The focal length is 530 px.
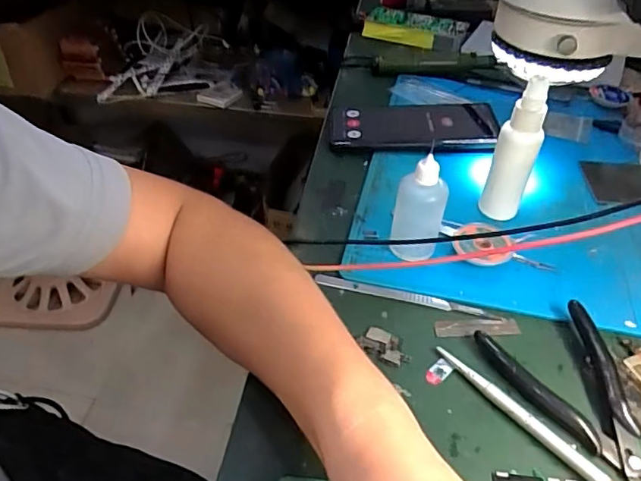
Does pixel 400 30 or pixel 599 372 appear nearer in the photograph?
pixel 599 372

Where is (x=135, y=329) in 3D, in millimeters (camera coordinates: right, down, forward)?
(-463, 223, 1318)

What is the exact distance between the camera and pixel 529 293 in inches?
15.07

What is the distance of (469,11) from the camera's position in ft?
2.448

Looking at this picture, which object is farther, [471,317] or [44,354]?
[44,354]

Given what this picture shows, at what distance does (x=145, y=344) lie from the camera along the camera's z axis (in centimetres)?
131.0

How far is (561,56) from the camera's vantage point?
0.368 meters

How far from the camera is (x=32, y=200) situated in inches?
11.17

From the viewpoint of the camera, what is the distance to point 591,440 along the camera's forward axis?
29.9 cm

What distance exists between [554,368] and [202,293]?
0.230 meters

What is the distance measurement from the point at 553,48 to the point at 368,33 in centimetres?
41.6

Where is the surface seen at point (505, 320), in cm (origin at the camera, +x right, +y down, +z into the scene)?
(12.9, 5.6, 36.8)

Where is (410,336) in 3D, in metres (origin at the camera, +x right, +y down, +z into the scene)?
(0.060, 0.064, 0.353)

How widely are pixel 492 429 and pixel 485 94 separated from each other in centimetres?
43.1

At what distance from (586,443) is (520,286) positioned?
0.121m

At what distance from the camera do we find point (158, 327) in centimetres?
132.2

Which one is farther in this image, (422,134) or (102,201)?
(422,134)

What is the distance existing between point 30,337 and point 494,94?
3.864ft

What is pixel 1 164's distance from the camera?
272mm

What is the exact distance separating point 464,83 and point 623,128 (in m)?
0.190

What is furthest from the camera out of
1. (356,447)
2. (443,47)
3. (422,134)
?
(443,47)

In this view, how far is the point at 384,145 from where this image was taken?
0.518 metres

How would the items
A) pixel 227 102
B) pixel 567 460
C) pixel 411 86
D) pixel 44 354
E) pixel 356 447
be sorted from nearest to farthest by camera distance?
pixel 356 447
pixel 567 460
pixel 411 86
pixel 227 102
pixel 44 354
